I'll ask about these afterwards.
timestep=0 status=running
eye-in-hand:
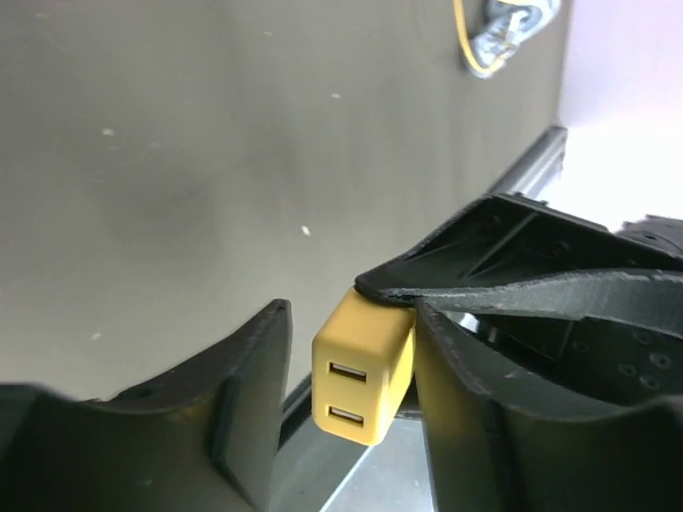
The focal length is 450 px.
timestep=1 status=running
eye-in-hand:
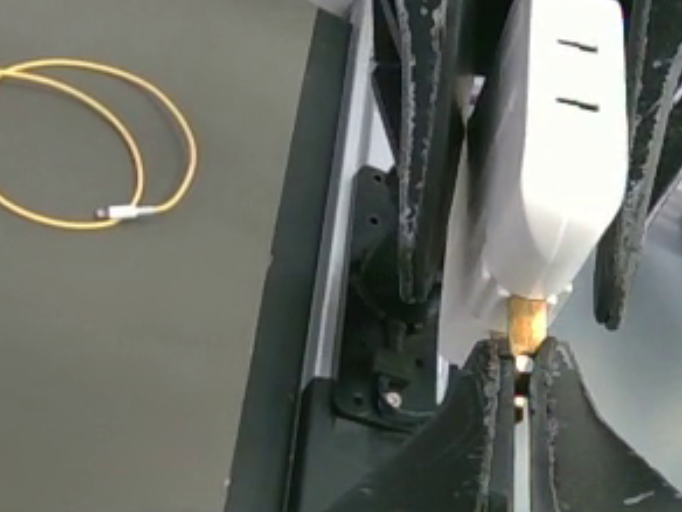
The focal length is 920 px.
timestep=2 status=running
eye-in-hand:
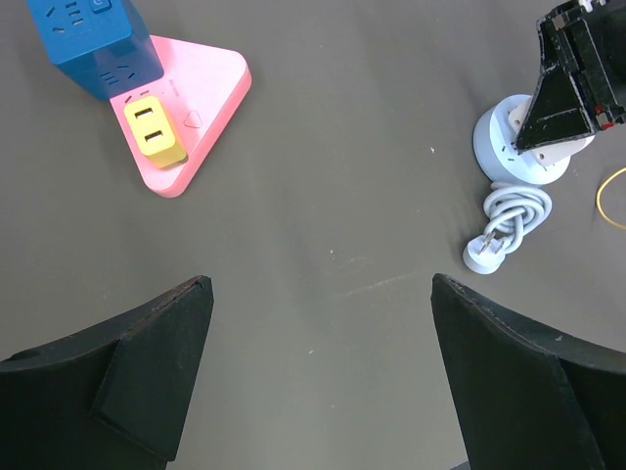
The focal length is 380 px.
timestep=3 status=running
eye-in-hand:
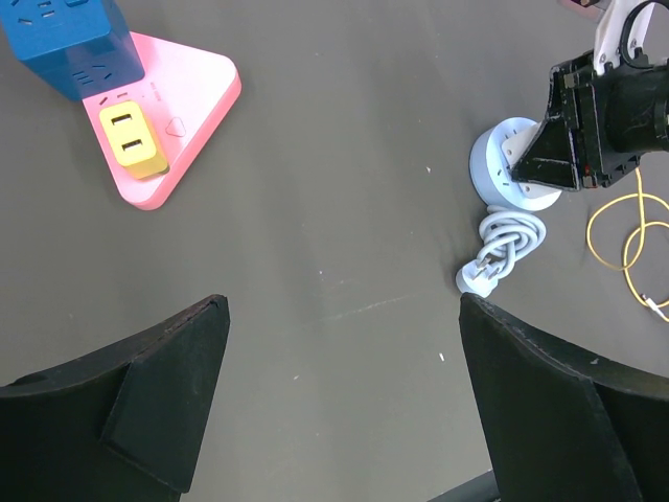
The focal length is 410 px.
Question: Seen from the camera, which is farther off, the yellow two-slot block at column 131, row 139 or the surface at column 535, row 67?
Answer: the surface at column 535, row 67

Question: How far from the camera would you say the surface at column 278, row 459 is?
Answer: 33 cm

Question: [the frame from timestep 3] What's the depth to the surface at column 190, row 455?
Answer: 11 cm

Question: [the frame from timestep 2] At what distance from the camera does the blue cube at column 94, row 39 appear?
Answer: 25 cm

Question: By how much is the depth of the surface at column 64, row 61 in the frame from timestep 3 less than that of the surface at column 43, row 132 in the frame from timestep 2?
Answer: 7 cm

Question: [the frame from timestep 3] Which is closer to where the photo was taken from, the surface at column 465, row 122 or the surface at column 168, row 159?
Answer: the surface at column 168, row 159

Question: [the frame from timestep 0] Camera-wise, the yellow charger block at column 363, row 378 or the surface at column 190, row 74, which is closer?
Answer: the yellow charger block at column 363, row 378

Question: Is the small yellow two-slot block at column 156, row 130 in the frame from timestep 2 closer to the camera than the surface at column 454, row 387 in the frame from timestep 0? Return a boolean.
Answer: false

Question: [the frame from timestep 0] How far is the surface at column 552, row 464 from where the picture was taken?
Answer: 5 cm

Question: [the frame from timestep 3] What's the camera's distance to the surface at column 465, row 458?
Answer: 38 cm

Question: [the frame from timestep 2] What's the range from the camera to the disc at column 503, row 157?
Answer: 38 cm

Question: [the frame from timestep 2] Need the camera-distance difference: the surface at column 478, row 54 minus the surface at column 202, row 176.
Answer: 9 cm

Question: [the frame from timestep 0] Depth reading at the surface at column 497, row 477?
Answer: 6 cm

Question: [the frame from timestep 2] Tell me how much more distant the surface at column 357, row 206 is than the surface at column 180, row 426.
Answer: 26 cm

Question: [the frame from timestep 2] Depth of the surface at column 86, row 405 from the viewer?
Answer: 7 cm

